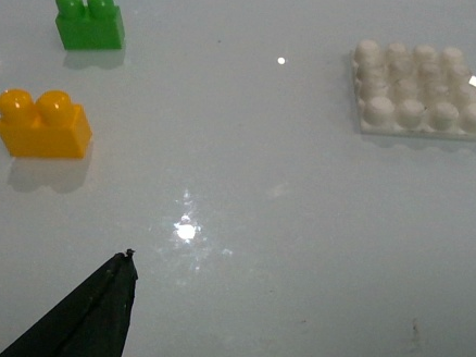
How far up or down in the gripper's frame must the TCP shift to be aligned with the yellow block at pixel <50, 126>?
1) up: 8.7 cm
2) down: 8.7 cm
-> 2) down: 8.7 cm
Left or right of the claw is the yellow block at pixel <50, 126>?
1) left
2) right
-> 1) left
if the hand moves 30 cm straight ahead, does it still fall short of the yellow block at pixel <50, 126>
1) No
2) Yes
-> 1) No
